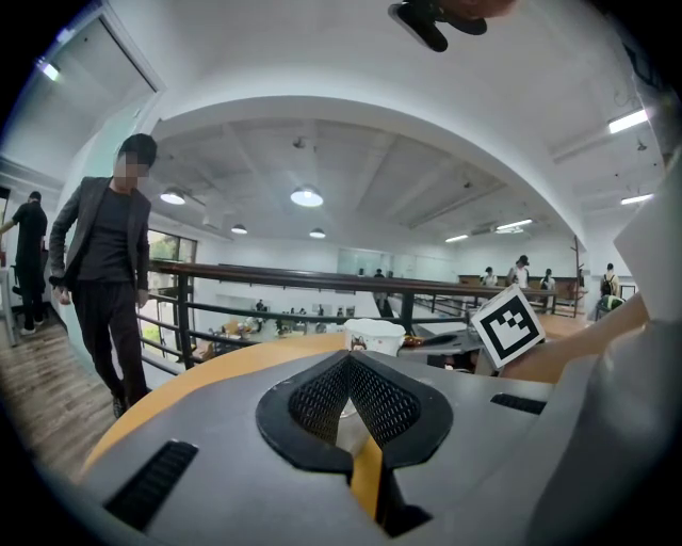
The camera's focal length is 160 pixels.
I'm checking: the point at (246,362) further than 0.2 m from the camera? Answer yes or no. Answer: yes
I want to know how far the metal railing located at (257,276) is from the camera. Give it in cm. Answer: Maybe 73 cm.
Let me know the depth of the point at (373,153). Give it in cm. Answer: Around 278 cm.
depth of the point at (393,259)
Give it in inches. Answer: 230 in, roughly.
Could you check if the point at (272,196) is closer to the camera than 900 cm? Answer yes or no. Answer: yes
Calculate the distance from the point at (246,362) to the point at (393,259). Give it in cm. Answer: I get 591 cm.
